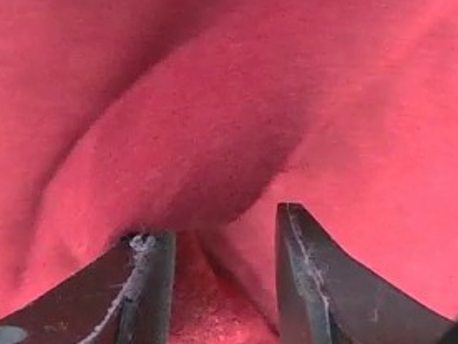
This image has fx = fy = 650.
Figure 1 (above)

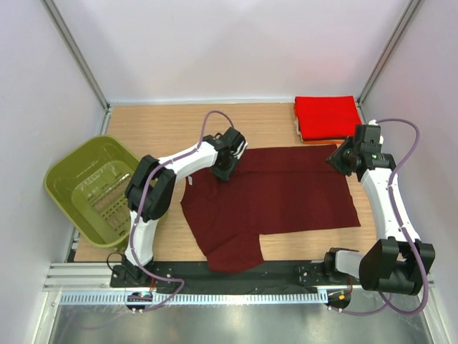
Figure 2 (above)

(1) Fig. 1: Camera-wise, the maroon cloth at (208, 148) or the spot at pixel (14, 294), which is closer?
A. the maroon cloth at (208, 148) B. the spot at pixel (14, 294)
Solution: A
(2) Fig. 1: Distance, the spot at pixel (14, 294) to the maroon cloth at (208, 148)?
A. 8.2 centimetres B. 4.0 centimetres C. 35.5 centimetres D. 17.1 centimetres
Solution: A
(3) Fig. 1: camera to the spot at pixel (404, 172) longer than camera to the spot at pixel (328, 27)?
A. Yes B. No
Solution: A
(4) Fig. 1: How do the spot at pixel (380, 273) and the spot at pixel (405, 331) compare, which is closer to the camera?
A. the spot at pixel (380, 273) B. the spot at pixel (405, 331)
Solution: B
